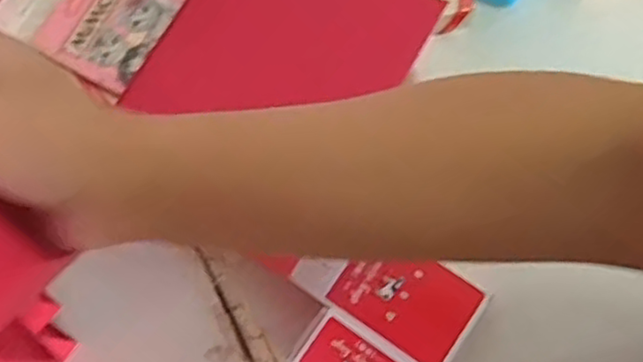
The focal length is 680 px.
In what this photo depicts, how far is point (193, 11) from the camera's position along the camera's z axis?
2.041 feet

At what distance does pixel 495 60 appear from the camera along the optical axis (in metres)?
0.679

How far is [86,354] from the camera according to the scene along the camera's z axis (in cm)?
60.8

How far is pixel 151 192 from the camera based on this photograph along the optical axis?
9.55 inches

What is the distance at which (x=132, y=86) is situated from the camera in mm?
604

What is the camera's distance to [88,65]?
0.617 meters

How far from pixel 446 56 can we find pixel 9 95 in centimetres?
47.1

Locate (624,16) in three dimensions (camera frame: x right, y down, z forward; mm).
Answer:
(302, -163, 673)

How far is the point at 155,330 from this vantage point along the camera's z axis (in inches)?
23.85

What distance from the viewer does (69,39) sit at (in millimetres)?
626

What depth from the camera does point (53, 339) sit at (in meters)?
0.607

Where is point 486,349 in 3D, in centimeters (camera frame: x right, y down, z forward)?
(14.5, 14.8, 57.9)

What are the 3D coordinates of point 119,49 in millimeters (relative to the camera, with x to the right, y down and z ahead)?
(-180, -116, 621)
